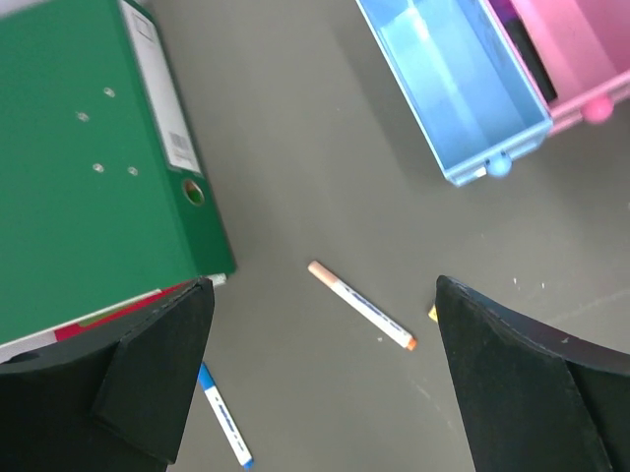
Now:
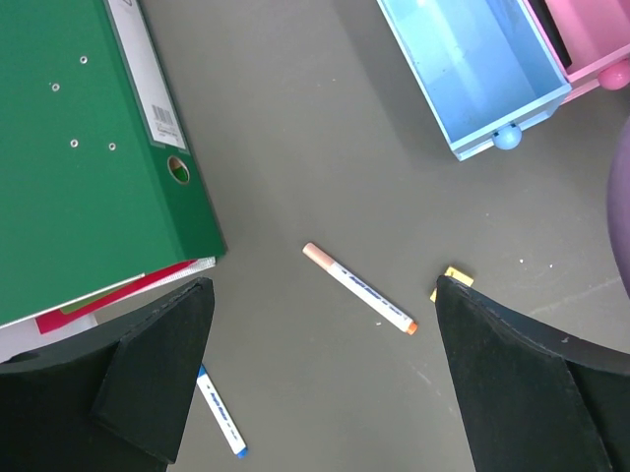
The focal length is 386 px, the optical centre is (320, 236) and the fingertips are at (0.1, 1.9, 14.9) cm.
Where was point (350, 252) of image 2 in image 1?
[353, 270]
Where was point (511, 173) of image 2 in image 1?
[504, 199]
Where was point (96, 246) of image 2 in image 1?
[115, 263]
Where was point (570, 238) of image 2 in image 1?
[561, 260]
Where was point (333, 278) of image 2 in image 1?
[336, 295]
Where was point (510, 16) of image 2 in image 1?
[498, 54]
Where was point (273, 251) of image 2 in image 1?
[280, 268]
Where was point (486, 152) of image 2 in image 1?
[481, 179]
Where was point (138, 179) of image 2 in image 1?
[155, 201]
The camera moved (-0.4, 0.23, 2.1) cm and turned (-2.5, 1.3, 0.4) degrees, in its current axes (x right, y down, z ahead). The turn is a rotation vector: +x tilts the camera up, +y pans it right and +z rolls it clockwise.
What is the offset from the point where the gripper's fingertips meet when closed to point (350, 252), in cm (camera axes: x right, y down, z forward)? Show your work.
Match in image 1: (353, 270)
Lens distortion: small
With the camera's turn undone = (353, 270) rotated by (2.5, -1.3, -0.4) degrees = (344, 253)
Shift in x = 344 - 350 = -6 px, too small to triangulate
Estimated depth ≈ 35.3 cm
Right of the camera = (x - centre x) · depth / focal length = (350 - 320) · 35.3 / 386 = 2.7 cm
Down from the camera = (y - centre y) · depth / focal length = (252 - 236) · 35.3 / 386 = 1.5 cm
From the fingertips = (right, down, depth) - fingertips = (2.7, 1.5, 35.3) - (0.1, 1.9, 14.9) = (2.6, -0.4, 20.4) cm
Would the fingertips close on that exact spot? no
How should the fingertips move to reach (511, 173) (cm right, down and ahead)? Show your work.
Match in image 1: (504, 199)
Lens distortion: small
With the camera's turn undone = (504, 199) rotated by (2.5, -1.3, -0.4) degrees = (494, 181)
Shift in x = 494 - 511 = -17 px
Pixels from centre = 494 - 320 = 174 px
Depth = (focal length · move right - pixels from centre · move ahead) / shift = (386 · (-0.4) - 174 · 2.1) / (-17) = (-154.4 - 365.4) / (-17) = -519.8 / (-17) = 30.6 cm
Right of the camera ≈ 15.4 cm
Down from the camera ≈ -5.0 cm
From the fingertips = (right, down, depth) - fingertips = (15.4, -5.0, 30.6) - (0.1, 1.9, 14.9) = (15.3, -6.9, 15.7) cm
Would the fingertips close on that exact spot? no
